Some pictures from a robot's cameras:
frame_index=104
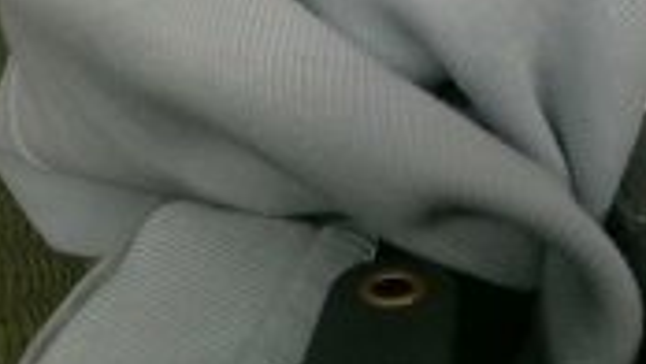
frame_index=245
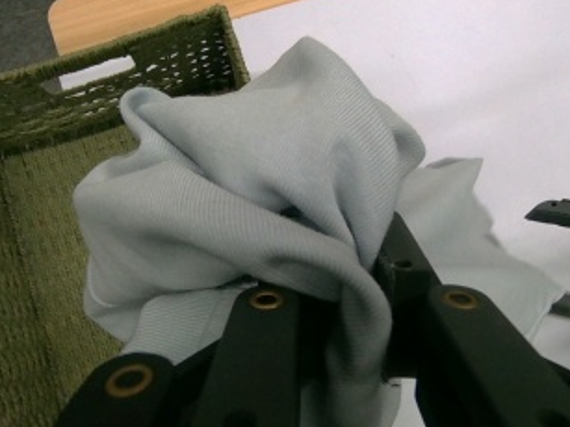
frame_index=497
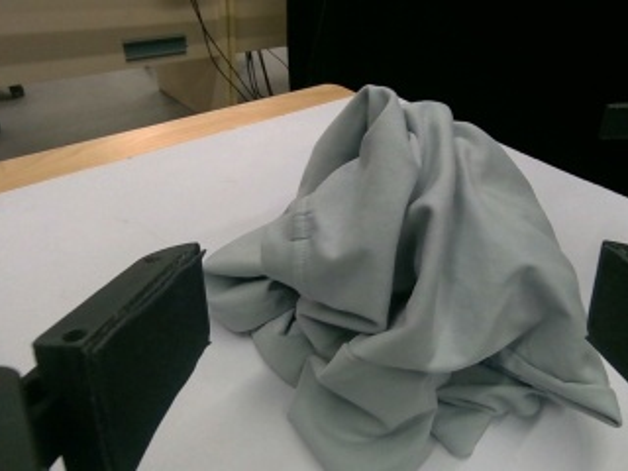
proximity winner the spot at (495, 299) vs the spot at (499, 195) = The spot at (495, 299)
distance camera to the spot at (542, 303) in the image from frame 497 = 7.9 inches
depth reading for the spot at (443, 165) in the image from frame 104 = 2.9 inches
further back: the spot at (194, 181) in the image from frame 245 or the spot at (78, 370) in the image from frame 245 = The spot at (78, 370) in the image from frame 245
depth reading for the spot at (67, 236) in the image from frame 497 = 13.9 inches
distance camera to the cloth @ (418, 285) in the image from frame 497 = 7.7 inches
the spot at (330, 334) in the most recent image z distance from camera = 9.5 inches
